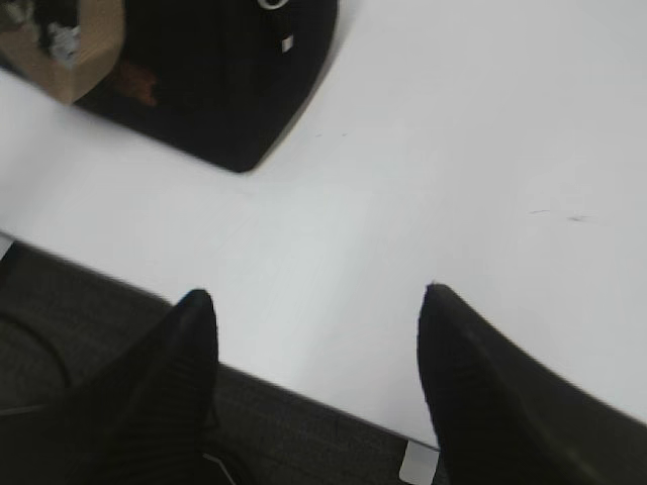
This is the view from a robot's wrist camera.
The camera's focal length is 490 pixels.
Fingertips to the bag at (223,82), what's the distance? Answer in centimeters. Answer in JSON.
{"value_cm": 23.1}

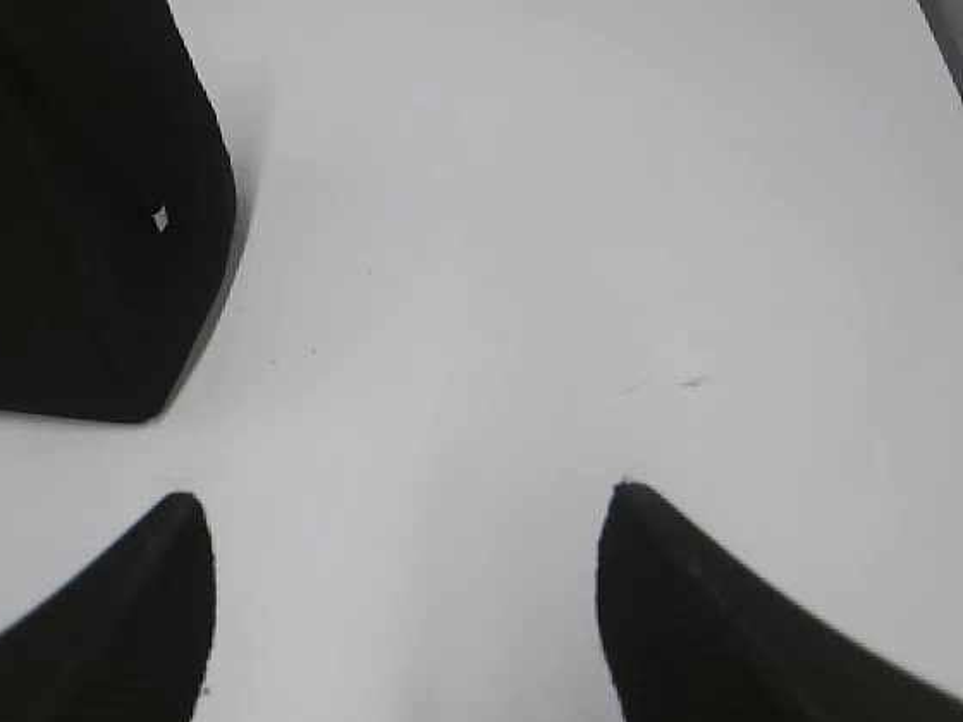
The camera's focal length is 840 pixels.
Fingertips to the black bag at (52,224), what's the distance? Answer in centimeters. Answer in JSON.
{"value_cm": 24.1}

